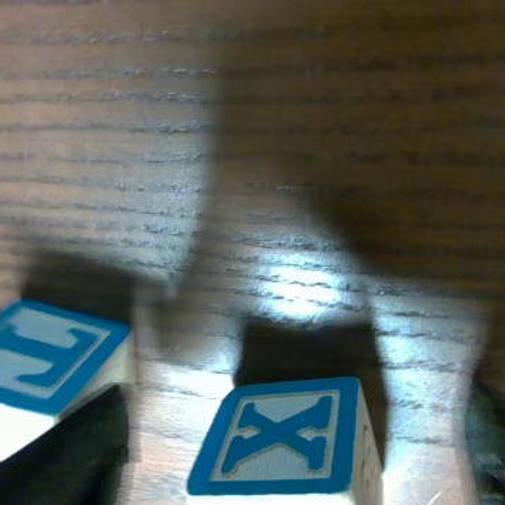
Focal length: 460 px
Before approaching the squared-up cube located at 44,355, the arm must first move 5 cm left and 1 cm up.
